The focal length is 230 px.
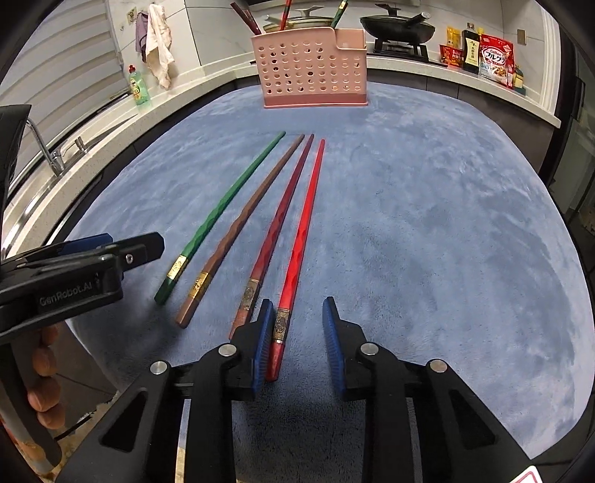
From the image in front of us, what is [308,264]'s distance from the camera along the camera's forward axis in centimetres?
14.6

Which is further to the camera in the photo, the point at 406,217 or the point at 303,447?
the point at 406,217

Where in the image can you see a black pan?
(398, 25)

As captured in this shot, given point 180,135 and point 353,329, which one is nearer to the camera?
point 353,329

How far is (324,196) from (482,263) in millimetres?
135

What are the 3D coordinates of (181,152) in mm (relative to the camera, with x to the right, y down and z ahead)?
(-173, -143, 286)

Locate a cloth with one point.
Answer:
(158, 59)

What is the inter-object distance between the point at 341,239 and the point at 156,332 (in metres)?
0.142

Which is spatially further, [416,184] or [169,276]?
[416,184]

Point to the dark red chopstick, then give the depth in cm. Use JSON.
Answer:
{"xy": [282, 207], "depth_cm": 17.6}

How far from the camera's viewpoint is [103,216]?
22.6cm

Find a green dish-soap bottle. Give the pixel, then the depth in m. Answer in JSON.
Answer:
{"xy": [139, 86], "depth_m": 0.649}

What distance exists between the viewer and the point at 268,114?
33.1 cm

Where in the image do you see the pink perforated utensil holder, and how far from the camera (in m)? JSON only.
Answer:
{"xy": [312, 70], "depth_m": 0.285}

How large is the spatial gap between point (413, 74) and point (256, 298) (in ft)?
2.653

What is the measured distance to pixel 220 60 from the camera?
69.5 cm

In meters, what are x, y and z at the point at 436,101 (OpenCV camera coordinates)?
(0.293, -0.315, 0.349)

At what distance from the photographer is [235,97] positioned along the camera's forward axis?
1.529 ft

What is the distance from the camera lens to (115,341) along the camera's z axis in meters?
0.121

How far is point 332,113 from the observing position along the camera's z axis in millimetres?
303

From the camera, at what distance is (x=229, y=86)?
2.128 feet

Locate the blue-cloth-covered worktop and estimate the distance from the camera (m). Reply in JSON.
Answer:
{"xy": [428, 223], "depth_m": 0.154}

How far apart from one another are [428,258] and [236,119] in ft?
1.166
